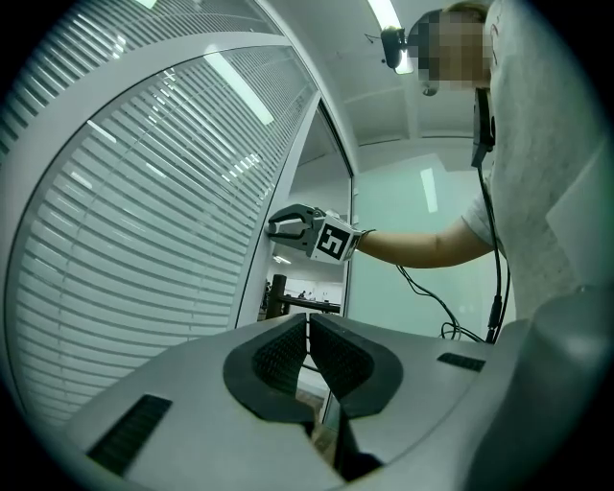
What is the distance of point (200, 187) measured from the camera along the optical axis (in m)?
0.231

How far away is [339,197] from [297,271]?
2.352 m

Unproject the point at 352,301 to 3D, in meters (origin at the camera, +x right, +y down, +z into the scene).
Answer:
(0.333, 0.416, 0.997)

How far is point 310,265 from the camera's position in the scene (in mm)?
3667

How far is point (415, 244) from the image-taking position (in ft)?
0.896

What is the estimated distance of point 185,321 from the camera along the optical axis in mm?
196

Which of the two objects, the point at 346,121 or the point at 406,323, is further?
the point at 346,121

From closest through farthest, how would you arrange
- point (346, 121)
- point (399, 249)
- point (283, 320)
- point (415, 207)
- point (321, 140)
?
point (283, 320)
point (399, 249)
point (415, 207)
point (346, 121)
point (321, 140)

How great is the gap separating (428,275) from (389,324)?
0.414 metres

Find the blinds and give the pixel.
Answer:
[145,222]

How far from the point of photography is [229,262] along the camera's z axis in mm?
282

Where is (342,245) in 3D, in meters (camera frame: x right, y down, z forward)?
(0.061, 0.000, 0.250)

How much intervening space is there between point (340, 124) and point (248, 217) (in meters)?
1.379

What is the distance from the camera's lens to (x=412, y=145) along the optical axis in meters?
1.710

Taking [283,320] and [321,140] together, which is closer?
[283,320]

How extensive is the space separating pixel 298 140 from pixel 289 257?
12.315ft

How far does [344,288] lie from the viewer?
105.2cm

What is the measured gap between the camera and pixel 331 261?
26.2 centimetres
